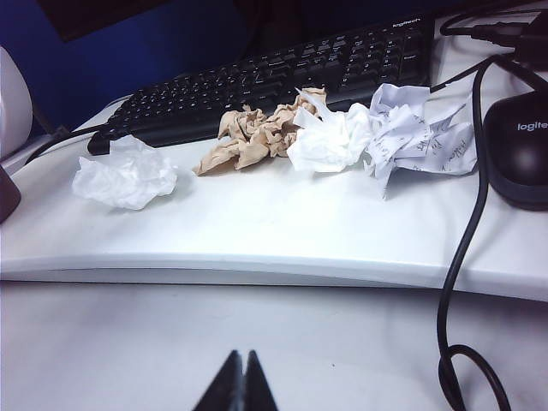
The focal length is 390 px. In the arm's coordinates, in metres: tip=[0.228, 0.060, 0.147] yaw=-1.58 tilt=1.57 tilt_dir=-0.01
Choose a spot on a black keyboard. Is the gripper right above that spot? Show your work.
Black keyboard: at (283, 81)
Spot straight below the gripper: below the picture
Gap right in the picture: about -0.002 m
Gap up in the picture: about 0.372 m
Picture right, in the arm's axes = (cos(yaw), sin(yaw)) = (cos(-1.58), sin(-1.58)) = (-0.009, -1.000)
Picture up, in the arm's axes = (-sin(yaw), cos(yaw)) = (1.000, -0.009)
Move = gap right * picture right + gap up * picture up = -0.002 * (-0.009, -1.000) + 0.372 * (1.000, -0.009) = (0.372, -0.001) m
Target = tip + move = (0.228, 0.060) + (0.372, -0.001) = (0.600, 0.059) m
Distance to move = sqrt(0.372^2 + (-0.001)^2) = 0.372 m
Lined up (within 0.02 m)? 0.372 >= 0.02, so no
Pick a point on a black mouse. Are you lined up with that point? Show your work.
Black mouse: at (518, 145)
Spot straight below the gripper: below the picture
Gap right in the picture: about 0.123 m
Gap up in the picture: about 0.127 m
Picture right, in the arm's axes = (cos(yaw), sin(yaw)) = (cos(-1.58), sin(-1.58)) = (-0.009, -1.000)
Picture up, in the arm's axes = (-sin(yaw), cos(yaw)) = (1.000, -0.009)
Move = gap right * picture right + gap up * picture up = 0.123 * (-0.009, -1.000) + 0.127 * (1.000, -0.009) = (0.126, -0.124) m
Target = tip + move = (0.228, 0.060) + (0.126, -0.124) = (0.354, -0.064) m
Distance to move = sqrt(0.126^2 + (-0.124)^2) = 0.177 m
Lined up (within 0.02 m)? 0.177 >= 0.02, so no
